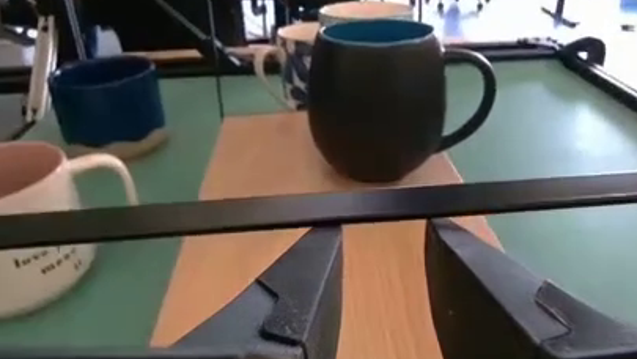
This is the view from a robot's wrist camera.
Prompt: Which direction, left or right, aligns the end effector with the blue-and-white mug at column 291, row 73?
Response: Left, that's it.

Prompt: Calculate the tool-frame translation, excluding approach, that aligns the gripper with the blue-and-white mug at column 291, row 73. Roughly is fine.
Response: The gripper should go 7 centimeters left and 5 centimeters down.

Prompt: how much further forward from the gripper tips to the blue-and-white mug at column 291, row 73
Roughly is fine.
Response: Close to 44 centimeters.

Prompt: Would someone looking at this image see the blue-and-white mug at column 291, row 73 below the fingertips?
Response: No.

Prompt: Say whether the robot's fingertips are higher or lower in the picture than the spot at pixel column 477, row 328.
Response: In the picture, the robot's fingertips appear higher than the spot at pixel column 477, row 328.

